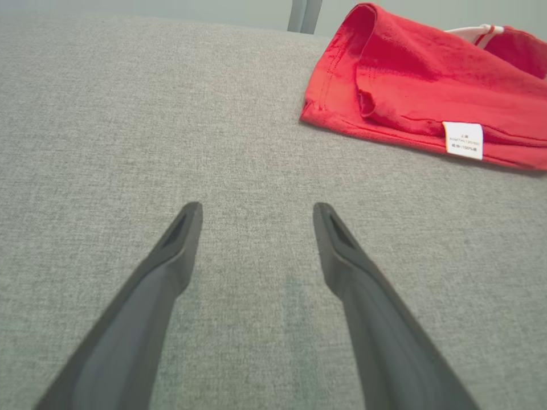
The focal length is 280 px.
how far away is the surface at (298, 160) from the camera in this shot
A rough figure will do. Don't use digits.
Eighteen centimetres

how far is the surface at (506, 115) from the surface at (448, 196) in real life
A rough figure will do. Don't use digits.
Ten centimetres

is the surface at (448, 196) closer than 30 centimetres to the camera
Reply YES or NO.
YES

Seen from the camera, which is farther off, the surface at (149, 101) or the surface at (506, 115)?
The surface at (506, 115)

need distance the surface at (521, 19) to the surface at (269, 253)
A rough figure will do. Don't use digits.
One hundred two centimetres

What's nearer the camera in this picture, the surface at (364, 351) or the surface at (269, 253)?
The surface at (364, 351)

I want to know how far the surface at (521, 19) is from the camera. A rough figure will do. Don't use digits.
Seventy-three centimetres

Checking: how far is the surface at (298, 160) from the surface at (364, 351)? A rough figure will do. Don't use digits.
Twelve centimetres

